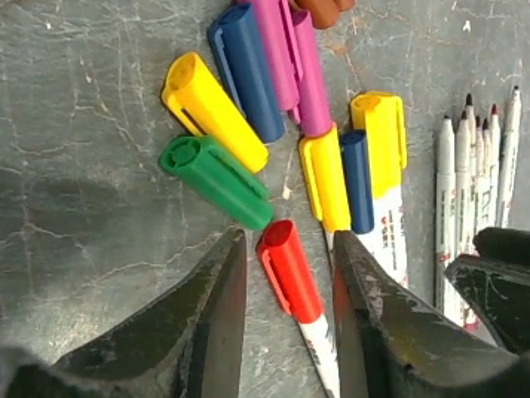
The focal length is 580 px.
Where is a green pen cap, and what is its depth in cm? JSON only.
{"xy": [196, 161], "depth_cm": 15.2}
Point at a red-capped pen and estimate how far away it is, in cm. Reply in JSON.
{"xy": [279, 250], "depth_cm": 18.8}
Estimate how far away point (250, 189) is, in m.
0.17
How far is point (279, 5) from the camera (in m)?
0.17
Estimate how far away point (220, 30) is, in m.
0.16
